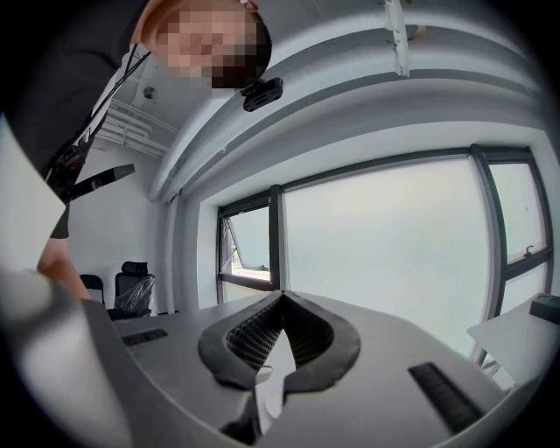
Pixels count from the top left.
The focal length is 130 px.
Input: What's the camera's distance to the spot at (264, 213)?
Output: 127.0 cm
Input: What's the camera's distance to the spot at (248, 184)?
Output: 105.8 cm
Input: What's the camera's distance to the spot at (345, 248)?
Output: 84.8 cm
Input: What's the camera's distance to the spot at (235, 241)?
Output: 162.6 cm
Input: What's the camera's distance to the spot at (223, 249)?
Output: 151.7 cm
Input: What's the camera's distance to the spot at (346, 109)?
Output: 58.1 cm
